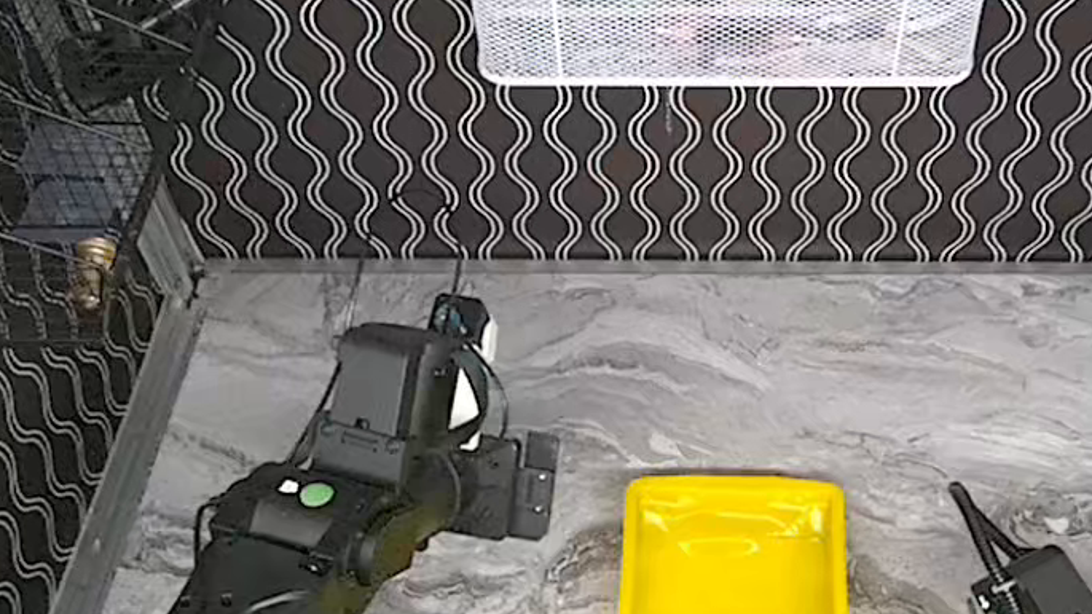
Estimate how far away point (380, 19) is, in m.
1.057
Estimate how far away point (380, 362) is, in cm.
61.5
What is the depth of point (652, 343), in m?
1.172
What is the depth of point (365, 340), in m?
0.618
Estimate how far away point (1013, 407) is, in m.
1.122
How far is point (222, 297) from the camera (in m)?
1.216
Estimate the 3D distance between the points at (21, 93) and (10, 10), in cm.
6.6
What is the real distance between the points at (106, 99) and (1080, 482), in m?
0.881
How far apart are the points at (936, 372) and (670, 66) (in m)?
0.416
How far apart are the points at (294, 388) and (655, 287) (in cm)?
36.8
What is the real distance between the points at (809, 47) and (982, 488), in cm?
41.7
